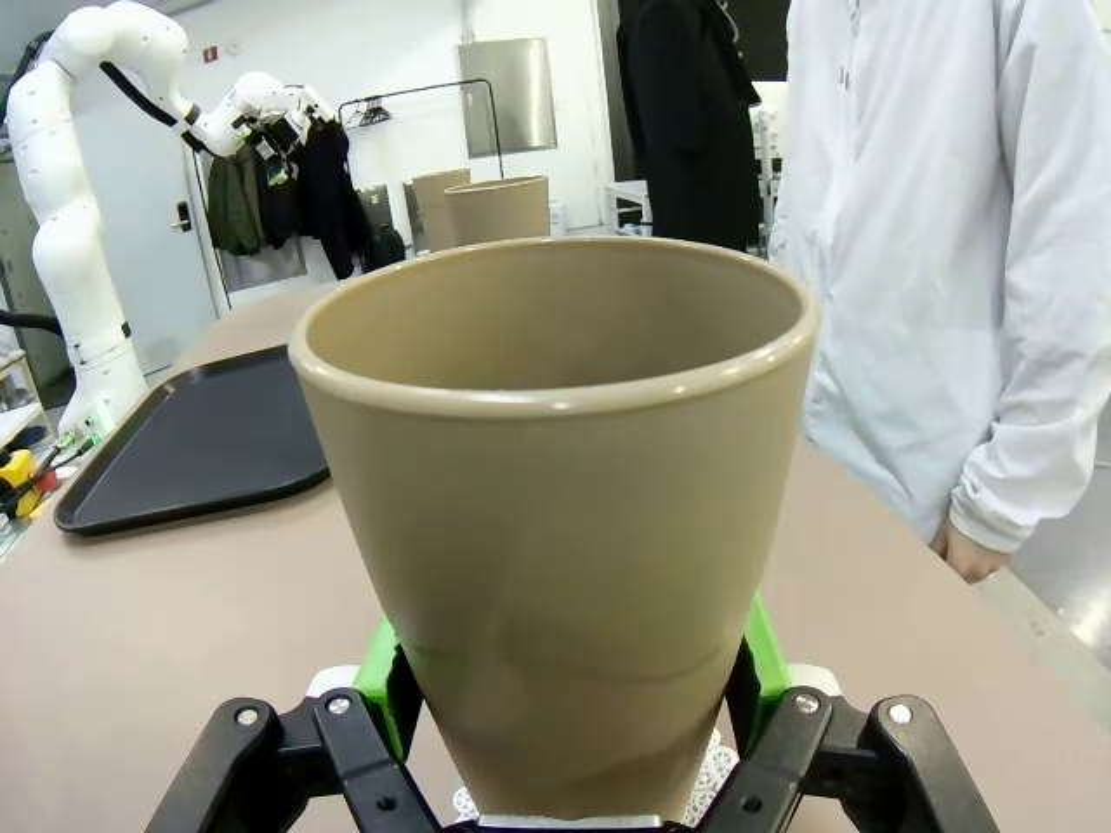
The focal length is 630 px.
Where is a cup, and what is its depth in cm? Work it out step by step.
Position in the image: (504, 209)
Edges: (450, 215), (547, 205)
Apparent size = sqrt((547 - 450)^2 + (215 - 205)^2) = 98 px
Physical size: about 7.8 cm
Depth = focal length * physical size / apparent size = 630 * 7.8 / 98 = 50.1 cm
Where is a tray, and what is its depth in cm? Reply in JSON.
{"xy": [221, 438], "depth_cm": 49.0}
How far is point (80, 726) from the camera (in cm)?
21.7
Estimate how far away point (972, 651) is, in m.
0.210
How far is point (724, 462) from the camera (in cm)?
6.9
